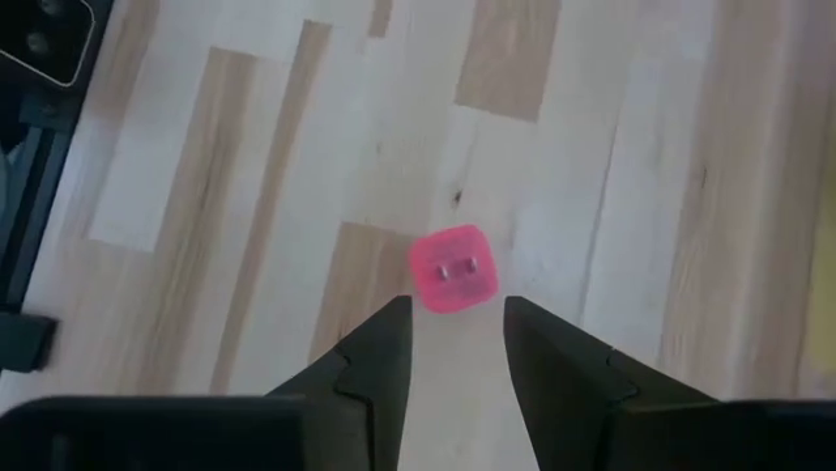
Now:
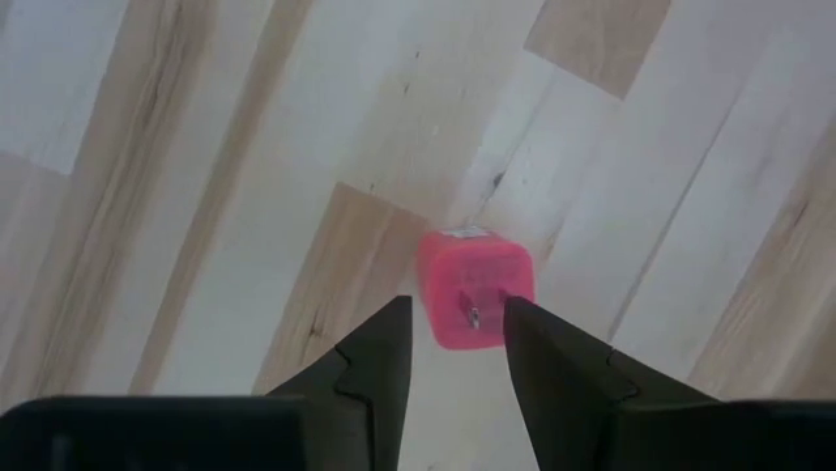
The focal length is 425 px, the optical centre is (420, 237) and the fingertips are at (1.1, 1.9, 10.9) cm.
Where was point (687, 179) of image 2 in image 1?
[603, 169]
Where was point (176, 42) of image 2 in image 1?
[219, 147]
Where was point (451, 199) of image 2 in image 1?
[427, 218]
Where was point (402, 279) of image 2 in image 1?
[403, 287]
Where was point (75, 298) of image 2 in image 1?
[158, 347]
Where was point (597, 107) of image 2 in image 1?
[517, 132]
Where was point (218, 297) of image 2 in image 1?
[264, 328]
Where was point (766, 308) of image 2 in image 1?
[706, 258]
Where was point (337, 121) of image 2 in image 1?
[334, 179]
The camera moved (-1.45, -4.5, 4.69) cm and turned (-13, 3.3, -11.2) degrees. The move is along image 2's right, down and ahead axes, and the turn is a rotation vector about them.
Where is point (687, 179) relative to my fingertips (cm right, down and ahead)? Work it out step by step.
Match in image 1: (603, 169)
Lens distortion: small
Without the rotation = (603, 169) rotated by (13, -3.3, 11.2) degrees = (603, 105)
Shift in x = 603 - 687 = -84 px
Pixels from centre = 603 - 420 = 183 px
Depth = (focal length * move right - pixels from centre * move ahead) / shift = (425 * (-1.45) - 183 * 4.69) / (-84) = (-616.25 - 858.27) / (-84) = -1474.52 / (-84) = 17.6 cm
Right of the camera = (x - centre x) * depth / focal length = (687 - 420) * 17.6 / 425 = 11.1 cm
Down from the camera = (y - centre y) * depth / focal length = (179 - 237) * 17.6 / 425 = -2.4 cm
Offset = (right, down, depth) - fingertips = (11.1, -2.4, 17.6) - (1.1, 1.9, 10.9) = (10.0, -4.3, 6.7) cm
Between the fingers? no
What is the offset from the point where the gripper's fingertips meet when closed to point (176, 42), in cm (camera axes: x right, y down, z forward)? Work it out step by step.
Match in image 1: (219, 147)
Lens distortion: small
Without the rotation = (219, 147) rotated by (13, -3.3, 11.2) degrees = (202, -11)
Shift in y = -11 - 42 = -53 px
Pixels from centre = -11 - 237 = -248 px
Depth = (focal length * move down - pixels from centre * move ahead) / shift = (425 * (-4.5) - (-248) * 4.69) / (-53) = (-1912.5 - (-1163.12)) / (-53) = -749.38 / (-53) = 14.1 cm
Right of the camera = (x - centre x) * depth / focal length = (176 - 420) * 14.1 / 425 = -8.1 cm
Down from the camera = (y - centre y) * depth / focal length = (42 - 237) * 14.1 / 425 = -6.5 cm
Offset = (right, down, depth) - fingertips = (-8.1, -6.5, 14.1) - (1.1, 1.9, 10.9) = (-9.2, -8.4, 3.2) cm
Between the fingers? no
